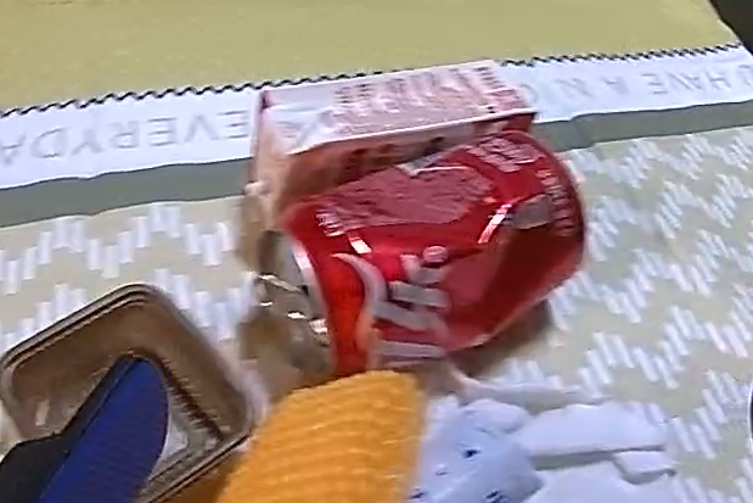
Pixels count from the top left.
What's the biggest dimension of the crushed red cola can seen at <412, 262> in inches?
4.6 inches or so.
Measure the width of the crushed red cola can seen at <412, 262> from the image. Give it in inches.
The crushed red cola can seen at <412, 262>: about 2.8 inches.
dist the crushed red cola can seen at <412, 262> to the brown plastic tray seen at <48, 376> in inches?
Approximately 5.1 inches.
